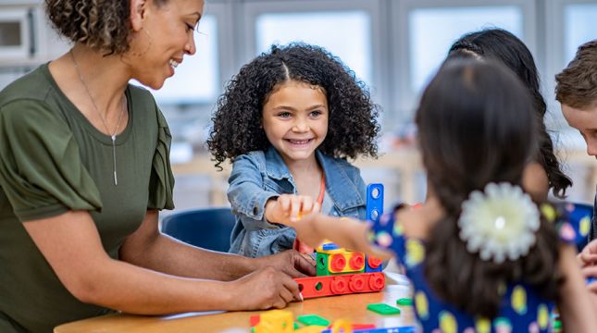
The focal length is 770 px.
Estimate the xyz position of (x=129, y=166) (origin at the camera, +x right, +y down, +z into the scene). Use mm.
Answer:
(-330, -1, 1508)

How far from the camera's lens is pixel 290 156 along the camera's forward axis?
1.93 metres

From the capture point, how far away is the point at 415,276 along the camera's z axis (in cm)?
111

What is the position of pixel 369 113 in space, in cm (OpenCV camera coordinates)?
(20, -15, 212)

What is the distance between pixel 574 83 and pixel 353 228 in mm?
816

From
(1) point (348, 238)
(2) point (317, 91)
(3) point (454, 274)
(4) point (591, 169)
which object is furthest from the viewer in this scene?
(4) point (591, 169)

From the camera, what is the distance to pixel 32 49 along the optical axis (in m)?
5.24

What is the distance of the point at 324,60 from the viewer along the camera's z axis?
6.66 feet

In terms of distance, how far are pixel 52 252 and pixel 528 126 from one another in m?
0.80

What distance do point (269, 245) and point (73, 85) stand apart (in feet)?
2.14

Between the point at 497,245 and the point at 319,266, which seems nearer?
the point at 497,245

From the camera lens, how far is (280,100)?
1947 millimetres

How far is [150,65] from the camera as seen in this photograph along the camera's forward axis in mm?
1486

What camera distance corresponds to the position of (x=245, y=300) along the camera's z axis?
1.45 meters

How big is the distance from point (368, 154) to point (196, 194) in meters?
3.63

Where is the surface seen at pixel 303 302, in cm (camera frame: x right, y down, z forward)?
(1, 27, 153)

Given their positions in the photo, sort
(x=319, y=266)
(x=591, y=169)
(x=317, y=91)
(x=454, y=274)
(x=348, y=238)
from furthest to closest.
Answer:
(x=591, y=169), (x=317, y=91), (x=319, y=266), (x=348, y=238), (x=454, y=274)

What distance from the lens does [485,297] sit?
1.04m

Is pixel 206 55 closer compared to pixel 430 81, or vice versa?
pixel 430 81

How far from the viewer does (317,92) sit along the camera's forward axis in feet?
6.47

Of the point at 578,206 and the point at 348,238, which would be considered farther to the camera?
the point at 578,206

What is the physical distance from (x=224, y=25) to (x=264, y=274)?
4.41 m

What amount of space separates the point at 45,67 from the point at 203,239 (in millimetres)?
926
